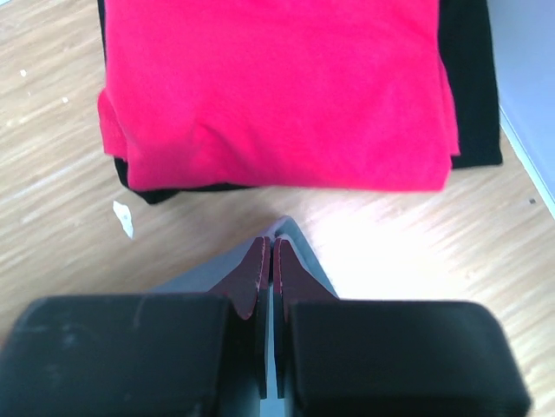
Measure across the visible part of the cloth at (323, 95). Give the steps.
Physical size ≈ 23.1 cm
Opposite edges: (100, 95), (451, 95)
Apparent size = 451 − 100 = 351 px
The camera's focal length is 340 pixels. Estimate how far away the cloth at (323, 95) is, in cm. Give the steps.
Distance = focal length × physical size / apparent size = 340 × 23.1 / 351 = 22.4 cm
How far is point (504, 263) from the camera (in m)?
0.27
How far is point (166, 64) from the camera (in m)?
0.19
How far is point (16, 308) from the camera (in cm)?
24.6
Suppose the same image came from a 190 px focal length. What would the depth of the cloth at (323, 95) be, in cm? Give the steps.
Distance = focal length × physical size / apparent size = 190 × 23.1 / 351 = 12.5 cm
